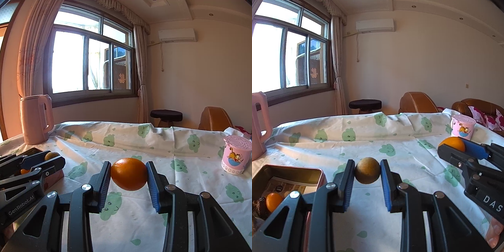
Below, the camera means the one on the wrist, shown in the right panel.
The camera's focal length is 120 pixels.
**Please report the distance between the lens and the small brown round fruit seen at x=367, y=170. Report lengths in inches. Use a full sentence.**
The z-distance from the camera to the small brown round fruit seen at x=367, y=170 is 4.0 inches.

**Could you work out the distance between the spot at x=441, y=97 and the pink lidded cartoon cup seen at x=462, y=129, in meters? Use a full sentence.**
The Euclidean distance from the spot at x=441, y=97 to the pink lidded cartoon cup seen at x=462, y=129 measures 2.356 meters.

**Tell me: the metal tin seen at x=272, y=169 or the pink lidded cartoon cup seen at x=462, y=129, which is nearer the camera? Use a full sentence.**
Comparing the metal tin seen at x=272, y=169 with the pink lidded cartoon cup seen at x=462, y=129, the nearer to the camera is the metal tin.

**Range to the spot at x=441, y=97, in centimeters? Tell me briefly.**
The spot at x=441, y=97 is at a depth of 232.7 centimeters.

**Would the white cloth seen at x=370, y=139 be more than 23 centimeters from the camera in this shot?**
Yep

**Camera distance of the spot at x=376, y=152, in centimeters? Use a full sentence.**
The z-distance from the camera to the spot at x=376, y=152 is 31.6 centimeters.

